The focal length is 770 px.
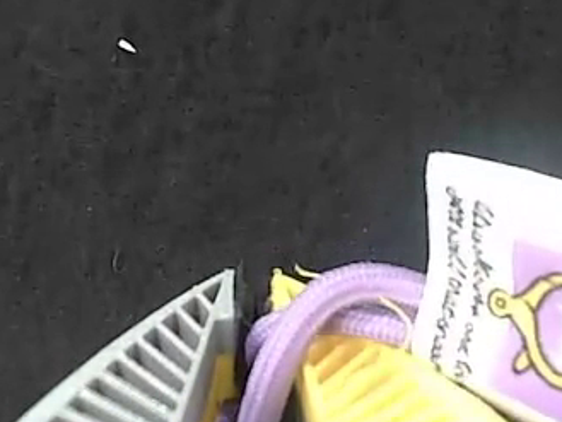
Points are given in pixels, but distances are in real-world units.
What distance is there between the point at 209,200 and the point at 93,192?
31mm

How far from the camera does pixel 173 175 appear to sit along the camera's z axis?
19.7 cm

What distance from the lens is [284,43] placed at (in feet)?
0.64

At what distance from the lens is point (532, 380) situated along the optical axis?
0.11m

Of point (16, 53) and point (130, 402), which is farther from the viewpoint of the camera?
point (16, 53)

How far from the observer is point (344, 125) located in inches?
7.42

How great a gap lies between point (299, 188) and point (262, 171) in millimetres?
11

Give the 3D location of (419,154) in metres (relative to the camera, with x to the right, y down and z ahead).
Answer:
(0.033, -0.014, 0.183)

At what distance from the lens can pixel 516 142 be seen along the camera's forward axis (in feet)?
0.58

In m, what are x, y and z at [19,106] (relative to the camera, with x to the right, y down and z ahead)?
(-0.069, -0.028, 0.209)

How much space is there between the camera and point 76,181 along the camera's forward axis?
20.2cm

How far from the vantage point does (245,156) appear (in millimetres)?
193

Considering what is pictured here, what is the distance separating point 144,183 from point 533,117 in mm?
98

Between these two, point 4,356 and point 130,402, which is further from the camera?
point 4,356

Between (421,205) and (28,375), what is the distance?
0.10 m

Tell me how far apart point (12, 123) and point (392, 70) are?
0.10 meters

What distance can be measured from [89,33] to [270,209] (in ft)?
0.23

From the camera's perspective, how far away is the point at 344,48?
0.19m

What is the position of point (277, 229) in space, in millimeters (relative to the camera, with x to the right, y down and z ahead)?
(-1, 5, 188)

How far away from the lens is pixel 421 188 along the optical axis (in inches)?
7.17
